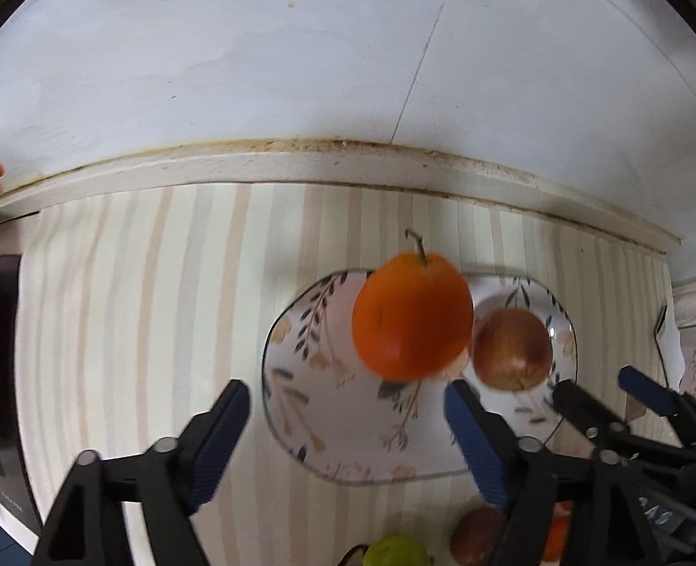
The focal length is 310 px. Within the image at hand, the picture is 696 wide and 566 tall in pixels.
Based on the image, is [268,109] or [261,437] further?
[261,437]

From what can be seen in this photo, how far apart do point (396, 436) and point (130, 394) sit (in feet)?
0.767

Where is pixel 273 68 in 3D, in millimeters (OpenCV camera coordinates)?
(-44, -131, 148)

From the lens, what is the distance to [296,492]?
0.204m

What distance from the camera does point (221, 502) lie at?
0.194 meters

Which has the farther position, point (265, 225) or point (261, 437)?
point (265, 225)

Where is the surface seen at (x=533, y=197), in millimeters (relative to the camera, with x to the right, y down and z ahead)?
(188, -89, 259)

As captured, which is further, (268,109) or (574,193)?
(574,193)

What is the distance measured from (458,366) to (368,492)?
0.431 ft

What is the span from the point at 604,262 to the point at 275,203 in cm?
39.4

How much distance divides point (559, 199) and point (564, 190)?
1.1 centimetres

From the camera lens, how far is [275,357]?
20.4 cm

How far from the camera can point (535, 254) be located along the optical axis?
272 millimetres

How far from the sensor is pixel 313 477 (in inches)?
8.21

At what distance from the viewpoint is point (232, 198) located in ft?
0.826

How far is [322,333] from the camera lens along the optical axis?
8.87 inches

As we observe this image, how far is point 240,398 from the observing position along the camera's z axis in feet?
0.327

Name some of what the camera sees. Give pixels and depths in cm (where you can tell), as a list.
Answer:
- orange (412, 317): 15.9 cm
- white tiled wall (343, 64): 14.7 cm
- green fruit (395, 565)
- red apple (512, 349): 17.7 cm
- brown-red fruit (477, 539): 16.6 cm
- floral plate (323, 425): 20.9 cm
